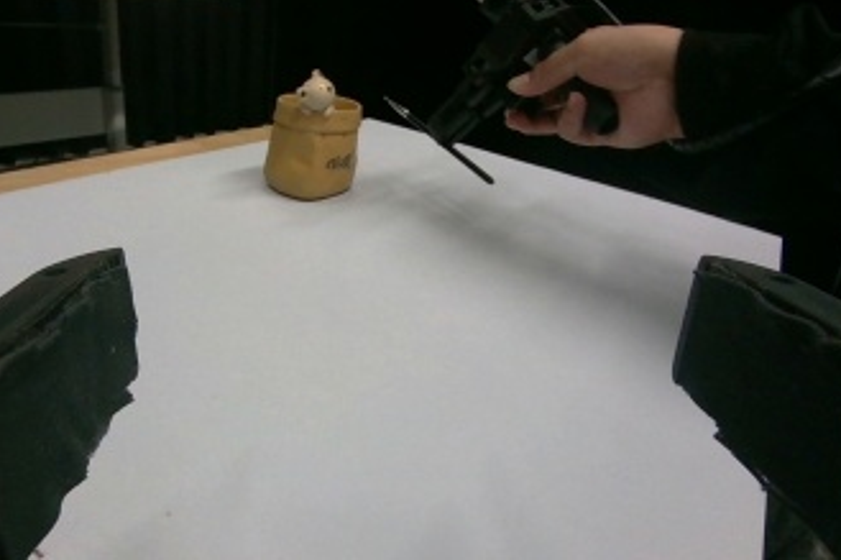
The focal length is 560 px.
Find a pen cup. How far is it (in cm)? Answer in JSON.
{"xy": [310, 170], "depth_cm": 47.1}
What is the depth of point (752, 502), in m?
0.235
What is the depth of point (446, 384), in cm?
28.3
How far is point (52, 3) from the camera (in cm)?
177.8
